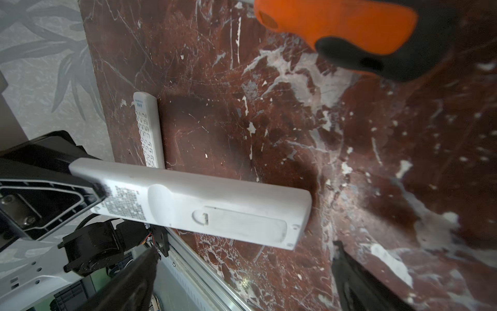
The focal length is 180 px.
<question>The white remote seen at (144, 100) is fixed in place; which horizontal direction should the orange screwdriver handle seen at (390, 39) be shifted to reach it?</question>
<answer>left</answer>
<question>Up or down: which image direction moves the gripper away from the white remote seen at (144, 100)?</question>
<answer>down</answer>
<question>Which way, closer to the camera or farther from it, must the white remote seen at (144, 100) be carried to arrive at the orange screwdriver handle seen at (390, 39)?</question>
<answer>closer</answer>
<question>To move toward the orange screwdriver handle seen at (390, 39), should the gripper go up or down in the image?</question>
<answer>up</answer>
